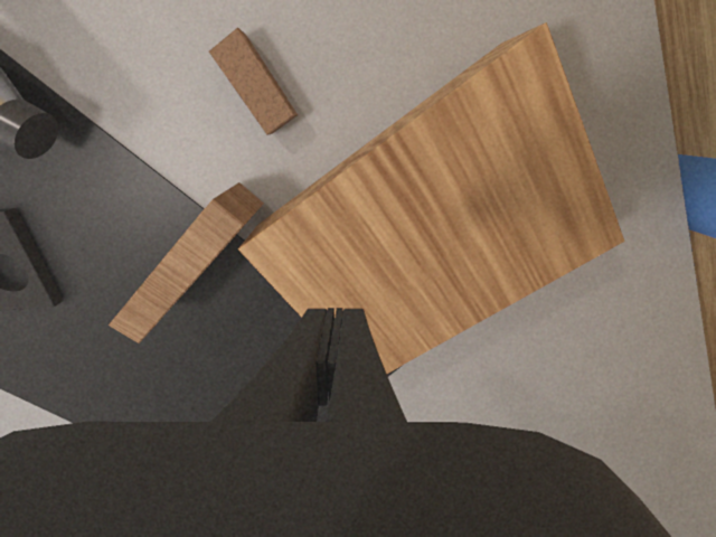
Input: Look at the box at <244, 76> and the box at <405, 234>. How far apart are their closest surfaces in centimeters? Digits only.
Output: 4.1
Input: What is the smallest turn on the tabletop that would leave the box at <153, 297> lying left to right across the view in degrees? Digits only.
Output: 45
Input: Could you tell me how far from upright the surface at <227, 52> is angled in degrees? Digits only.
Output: 90
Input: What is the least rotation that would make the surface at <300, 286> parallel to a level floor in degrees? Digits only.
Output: 0
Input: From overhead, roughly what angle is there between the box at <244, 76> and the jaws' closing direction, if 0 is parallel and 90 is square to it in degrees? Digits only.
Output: 58
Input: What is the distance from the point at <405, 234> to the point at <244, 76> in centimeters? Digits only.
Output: 13.4
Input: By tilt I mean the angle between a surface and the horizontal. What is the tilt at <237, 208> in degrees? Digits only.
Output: 90
